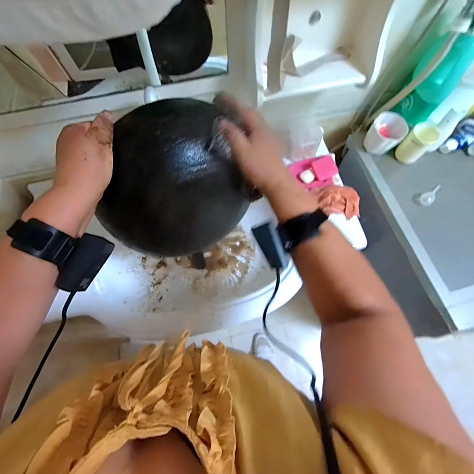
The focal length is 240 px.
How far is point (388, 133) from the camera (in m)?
0.654
